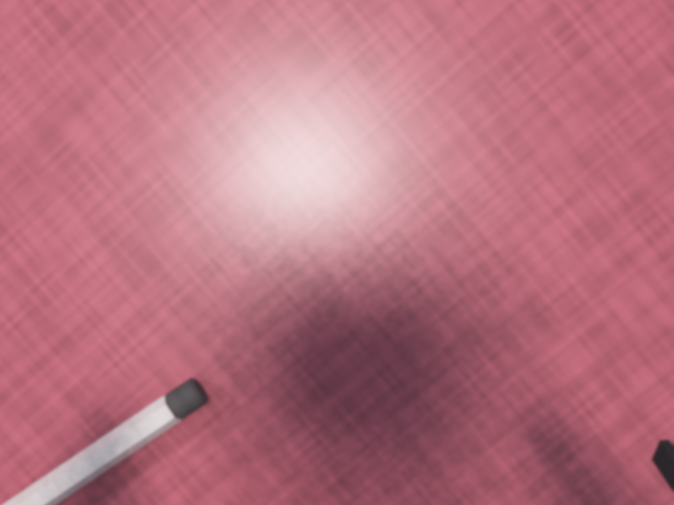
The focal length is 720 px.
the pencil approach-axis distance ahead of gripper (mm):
99
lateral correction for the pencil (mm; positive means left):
69
